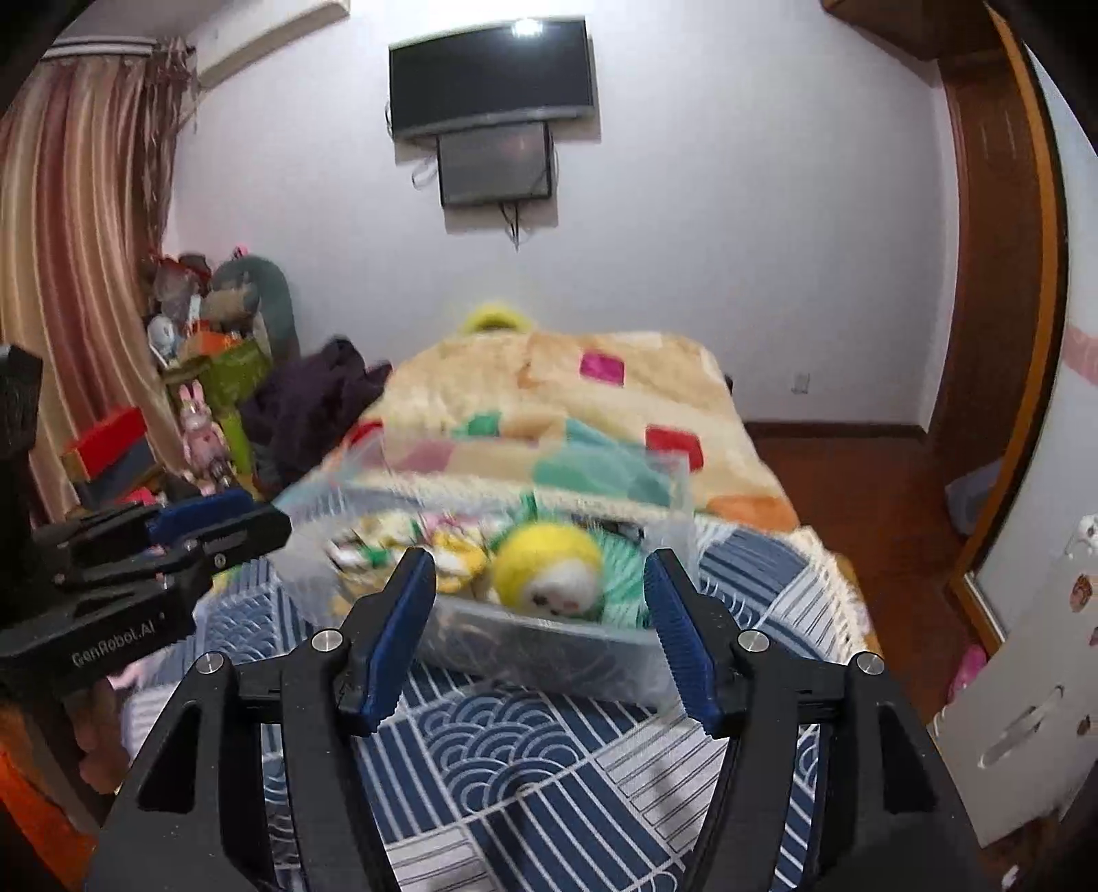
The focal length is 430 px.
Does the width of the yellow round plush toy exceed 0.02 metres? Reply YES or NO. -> YES
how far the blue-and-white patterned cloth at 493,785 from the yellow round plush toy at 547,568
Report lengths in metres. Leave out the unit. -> 0.120
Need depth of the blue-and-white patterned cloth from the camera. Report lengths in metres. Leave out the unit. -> 0.163
